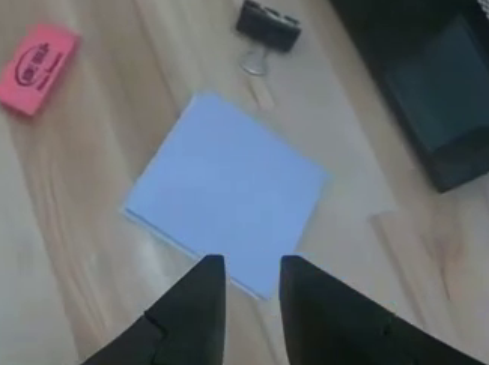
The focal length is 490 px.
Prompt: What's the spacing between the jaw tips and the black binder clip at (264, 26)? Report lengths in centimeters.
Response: Something like 18.2 centimeters.

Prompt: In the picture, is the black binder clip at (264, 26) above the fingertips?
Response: Yes.

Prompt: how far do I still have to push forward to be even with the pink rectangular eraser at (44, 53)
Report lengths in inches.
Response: Roughly 5.3 inches ahead of the tips.

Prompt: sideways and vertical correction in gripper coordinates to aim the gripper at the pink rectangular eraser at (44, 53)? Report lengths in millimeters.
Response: Go 85 millimeters to the left and 35 millimeters up.

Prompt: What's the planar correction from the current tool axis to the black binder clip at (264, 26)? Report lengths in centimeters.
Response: In the end effector's frame, pointing the fingers straight at the black binder clip at (264, 26) calls for a shift of 1.9 centimeters to the right and 4.5 centimeters up.

